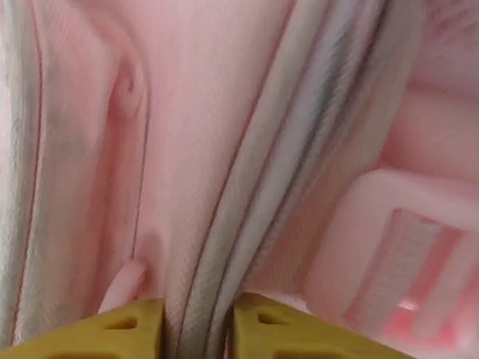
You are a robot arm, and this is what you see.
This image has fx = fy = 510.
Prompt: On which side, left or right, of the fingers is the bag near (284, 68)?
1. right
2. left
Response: 1.

